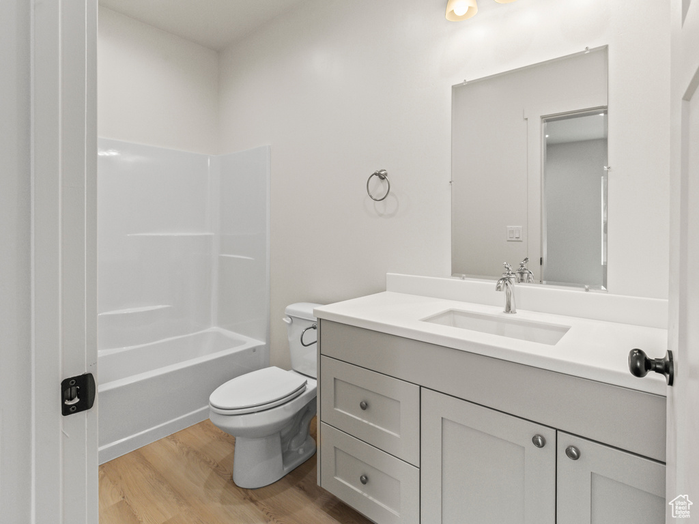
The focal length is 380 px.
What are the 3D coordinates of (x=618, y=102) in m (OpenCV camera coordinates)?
(0.94, -0.56, 1.34)

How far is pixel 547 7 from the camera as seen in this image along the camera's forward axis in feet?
4.81

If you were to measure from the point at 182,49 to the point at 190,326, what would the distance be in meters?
2.06

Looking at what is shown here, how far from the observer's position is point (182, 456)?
2033 millimetres

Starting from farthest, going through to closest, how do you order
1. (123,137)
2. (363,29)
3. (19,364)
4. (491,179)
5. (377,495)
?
1. (123,137)
2. (363,29)
3. (491,179)
4. (377,495)
5. (19,364)

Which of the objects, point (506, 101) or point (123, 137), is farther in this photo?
point (123, 137)

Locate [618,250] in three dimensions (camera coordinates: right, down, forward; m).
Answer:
(0.96, -0.04, 1.36)

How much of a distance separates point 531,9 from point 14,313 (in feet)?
6.12

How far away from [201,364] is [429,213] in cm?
166

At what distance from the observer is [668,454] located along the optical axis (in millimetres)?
724

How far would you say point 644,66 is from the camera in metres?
1.28

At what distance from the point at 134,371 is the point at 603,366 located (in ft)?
8.78

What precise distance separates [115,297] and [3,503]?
2253mm

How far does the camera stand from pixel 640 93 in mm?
1294

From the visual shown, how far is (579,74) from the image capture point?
1.42 meters

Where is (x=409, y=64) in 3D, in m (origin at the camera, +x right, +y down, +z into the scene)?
(0.29, -0.96, 1.86)

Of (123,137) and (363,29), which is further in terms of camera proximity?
(123,137)

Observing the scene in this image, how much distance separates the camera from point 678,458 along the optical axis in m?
0.56

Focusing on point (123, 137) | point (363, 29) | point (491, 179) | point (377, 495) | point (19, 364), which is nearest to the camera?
point (19, 364)

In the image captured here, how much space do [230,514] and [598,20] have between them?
93.9 inches

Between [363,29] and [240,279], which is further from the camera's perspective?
[240,279]

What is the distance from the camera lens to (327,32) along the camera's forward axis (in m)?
2.21

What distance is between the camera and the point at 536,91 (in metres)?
1.52
